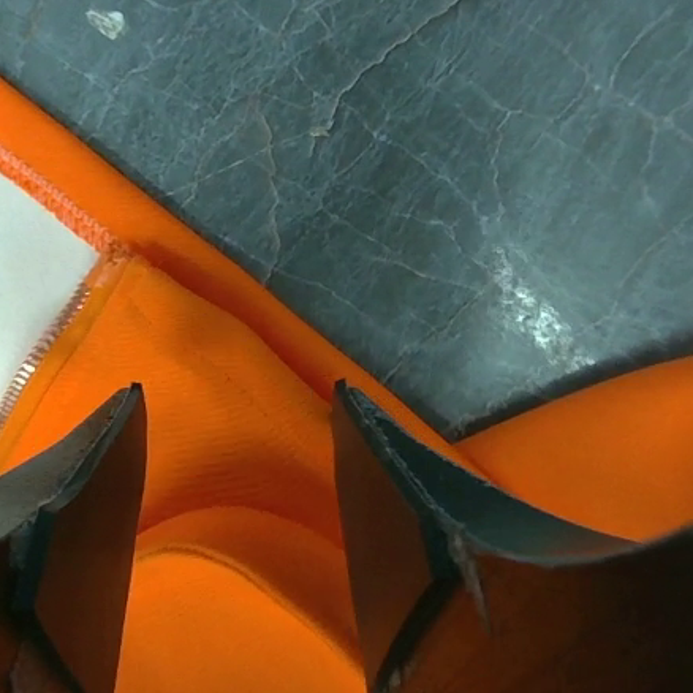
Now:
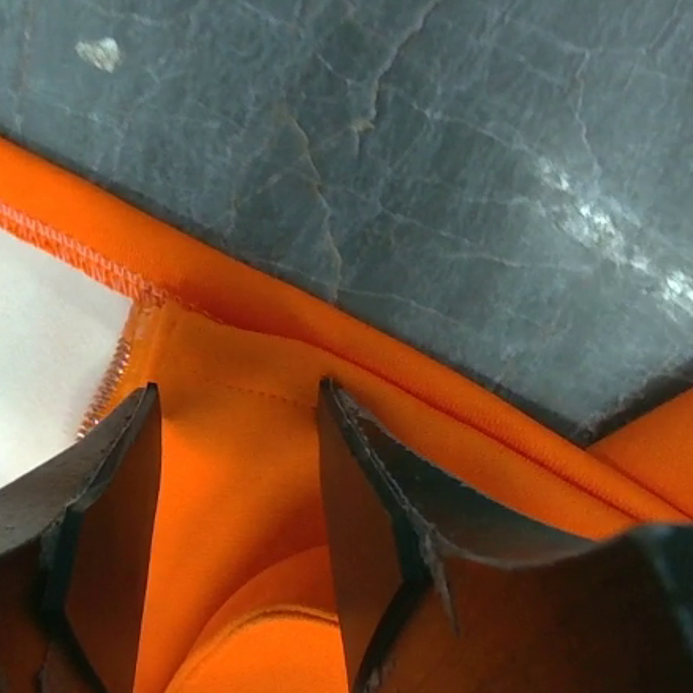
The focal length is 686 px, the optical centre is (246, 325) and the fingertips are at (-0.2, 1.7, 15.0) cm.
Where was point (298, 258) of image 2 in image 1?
[243, 236]
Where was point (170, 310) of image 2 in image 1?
[134, 265]
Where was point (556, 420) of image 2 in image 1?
[432, 416]
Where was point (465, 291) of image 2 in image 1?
[378, 291]
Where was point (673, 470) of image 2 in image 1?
[518, 471]
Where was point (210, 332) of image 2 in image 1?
[166, 291]
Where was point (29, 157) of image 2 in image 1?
[23, 100]
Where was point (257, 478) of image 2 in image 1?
[177, 431]
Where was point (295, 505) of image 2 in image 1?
[213, 462]
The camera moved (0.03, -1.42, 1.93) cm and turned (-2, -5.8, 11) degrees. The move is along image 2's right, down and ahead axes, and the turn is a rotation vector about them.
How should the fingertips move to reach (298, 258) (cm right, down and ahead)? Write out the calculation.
In image 1: (243, 236)
Lens distortion: small
Without the rotation = (243, 236) rotated by (2, 5.8, -11) degrees = (293, 207)
Disparity in y = 207 - 258 = -51 px
Pixels from centre = 207 - 325 = -118 px
Depth = (focal length × move down - pixels from centre × move ahead) / disparity = (686 × (-1.42) - (-118) × 1.93) / (-51) = (-974.12 - (-227.74)) / (-51) = -746.38 / (-51) = 14.6 cm
Right of the camera = (x - centre x) × depth / focal length = (298 - 246) × 14.6 / 686 = 1.1 cm
Down from the camera = (y - centre y) × depth / focal length = (258 - 325) × 14.6 / 686 = -1.4 cm
Offset = (right, down, depth) - fingertips = (1.1, -1.4, 14.6) - (-0.2, 1.7, 15.0) = (1.3, -3.1, -0.4) cm
Between the fingers? no
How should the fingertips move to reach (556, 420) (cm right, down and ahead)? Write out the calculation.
In image 1: (432, 416)
Lens distortion: small
Without the rotation = (432, 416) rotated by (2, 5.8, -11) degrees = (520, 350)
Disparity in y = 350 - 420 = -70 px
Pixels from centre = 350 - 325 = 25 px
Depth = (focal length × move down - pixels from centre × move ahead) / disparity = (686 × (-1.42) - 25 × 1.93) / (-70) = (-974.12 - 48.25) / (-70) = -1022.37 / (-70) = 14.6 cm
Right of the camera = (x - centre x) × depth / focal length = (556 - 246) × 14.6 / 686 = 6.6 cm
Down from the camera = (y - centre y) × depth / focal length = (420 - 325) × 14.6 / 686 = 2.0 cm
Offset = (right, down, depth) - fingertips = (6.6, 2.0, 14.6) - (-0.2, 1.7, 15.0) = (6.8, 0.3, -0.4) cm
Between the fingers? no
